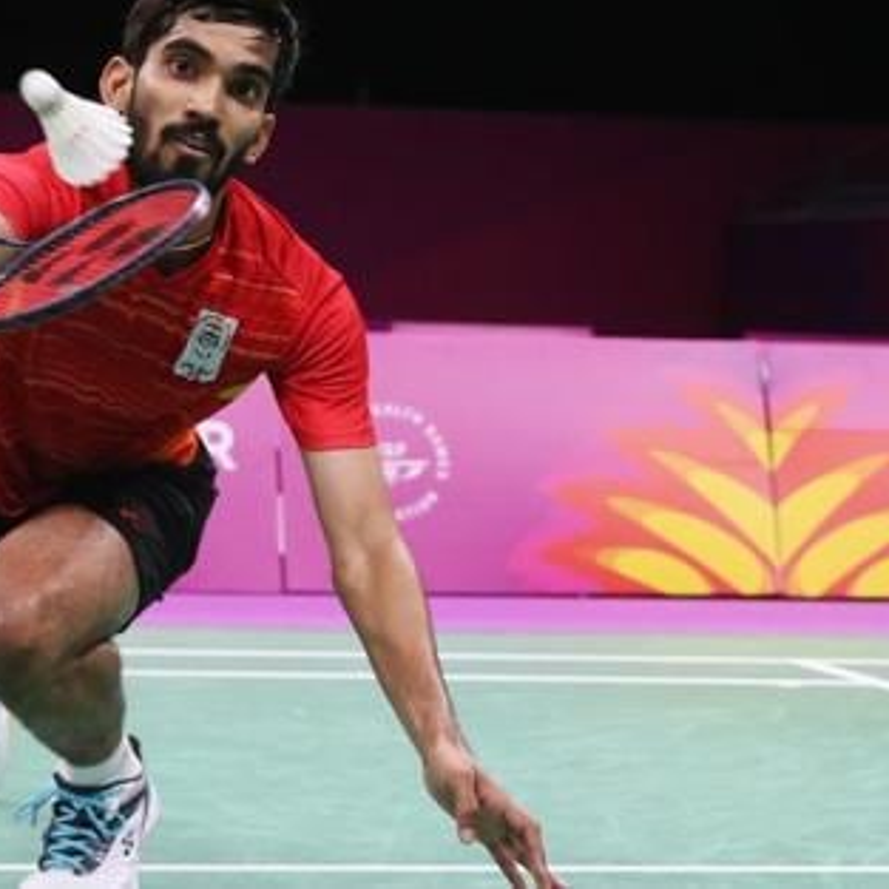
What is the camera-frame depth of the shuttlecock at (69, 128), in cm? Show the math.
Opposite edges: (19, 82), (132, 145)
Real size across the view: about 15.8 cm
Size in pixels = sqrt((132 - 19)^2 + (145 - 82)^2) = 129 px
Focal length: about 2270 px
Distance = focal length * real size / size in pixels = 2270 * 15.8 / 129 = 278.0 cm
